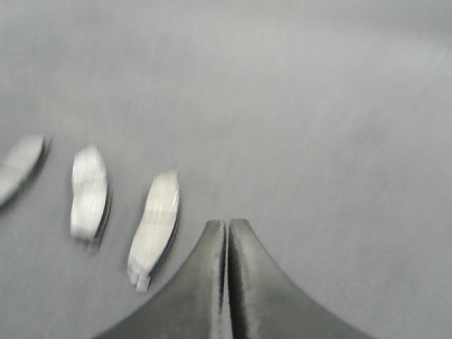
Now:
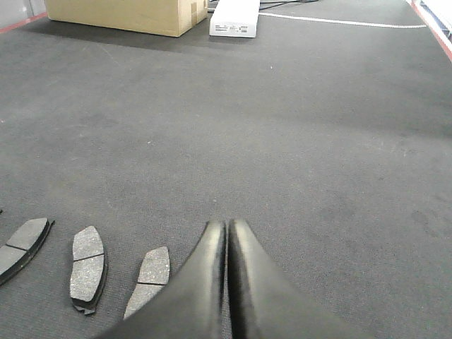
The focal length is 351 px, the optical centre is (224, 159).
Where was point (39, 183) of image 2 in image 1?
[33, 95]
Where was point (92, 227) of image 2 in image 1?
[94, 147]
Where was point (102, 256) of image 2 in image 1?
[105, 181]
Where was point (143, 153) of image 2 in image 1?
[147, 61]
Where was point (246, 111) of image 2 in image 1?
[268, 9]
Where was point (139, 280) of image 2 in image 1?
[146, 207]
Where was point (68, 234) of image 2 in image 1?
[67, 154]
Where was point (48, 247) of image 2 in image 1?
[47, 167]
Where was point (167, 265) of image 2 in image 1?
[176, 191]
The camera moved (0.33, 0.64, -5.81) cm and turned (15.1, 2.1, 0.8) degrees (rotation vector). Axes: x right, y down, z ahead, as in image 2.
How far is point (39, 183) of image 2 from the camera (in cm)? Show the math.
In image 1: (33, 95)
Lens distortion: small
Without the rotation = (33, 95) rotated by (-15.1, -2.1, -0.8) degrees = (18, 191)
Parallax in x = 18 - 39 = -21 px
Pixels from centre = 18 - 224 = -206 px
Depth = (focal length · move right - pixels from centre · move ahead) / parallax = (351 · 0.33 - (-206) · (-5.81)) / (-21) = (115.83 - 1196.86) / (-21) = -1081.03 / (-21) = 51.5 cm
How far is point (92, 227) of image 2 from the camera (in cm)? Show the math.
In image 1: (94, 147)
Lens distortion: small
Without the rotation = (94, 147) rotated by (-15.1, -2.1, -0.8) degrees = (76, 244)
Parallax in y = 244 - 227 = 17 px
Pixels from centre = 244 - 159 = 85 px
Depth = (focal length · move down - pixels from centre · move ahead) / parallax = (351 · 0.64 - 85 · (-5.81)) / 17 = (224.64 - (-493.85)) / 17 = 718.49 / 17 = 42.3 cm
